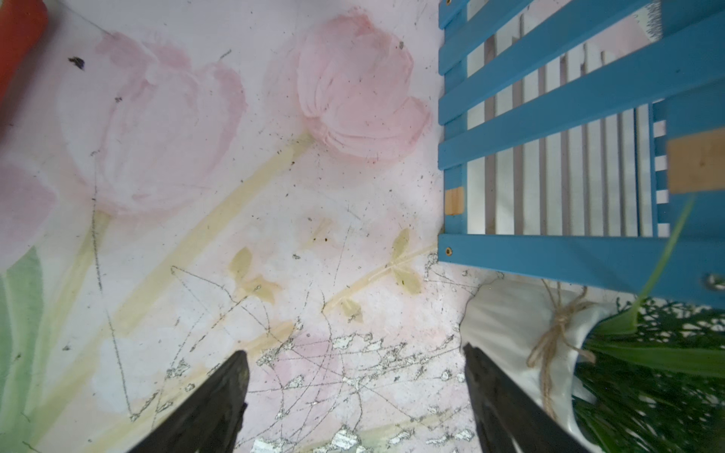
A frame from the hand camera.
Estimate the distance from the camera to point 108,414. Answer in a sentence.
It's 5.3 inches away.
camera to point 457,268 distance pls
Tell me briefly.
About 8.5 inches.
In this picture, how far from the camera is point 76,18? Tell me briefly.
About 5.3 inches from the camera.
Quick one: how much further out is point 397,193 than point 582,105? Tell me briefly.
Roughly 3.2 inches farther from the camera.
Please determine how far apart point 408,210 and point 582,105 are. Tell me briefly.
~4.5 inches
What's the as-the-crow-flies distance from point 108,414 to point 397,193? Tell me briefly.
Straight line: 8.3 inches.
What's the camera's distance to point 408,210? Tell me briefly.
Somewhere near 7.9 inches.
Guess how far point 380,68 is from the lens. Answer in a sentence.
The camera is 7.8 inches from point 380,68.
